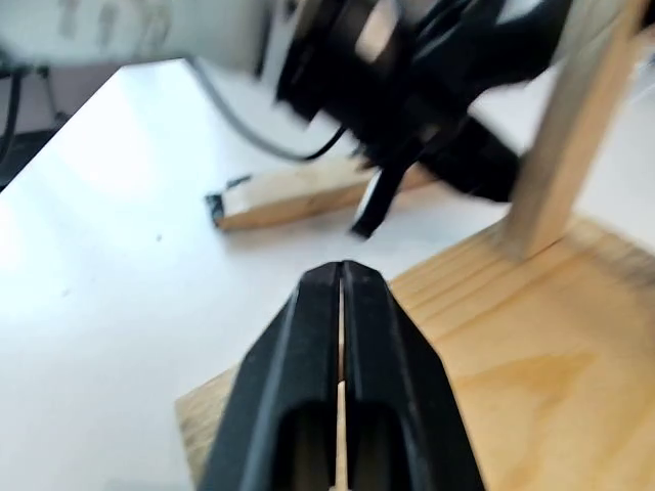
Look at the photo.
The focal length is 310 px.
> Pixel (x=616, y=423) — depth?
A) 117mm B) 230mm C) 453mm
A)
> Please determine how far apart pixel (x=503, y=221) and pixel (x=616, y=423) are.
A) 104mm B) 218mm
A)
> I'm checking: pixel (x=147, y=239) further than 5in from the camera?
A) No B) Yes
B)
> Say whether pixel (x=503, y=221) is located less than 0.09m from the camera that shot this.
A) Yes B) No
B)
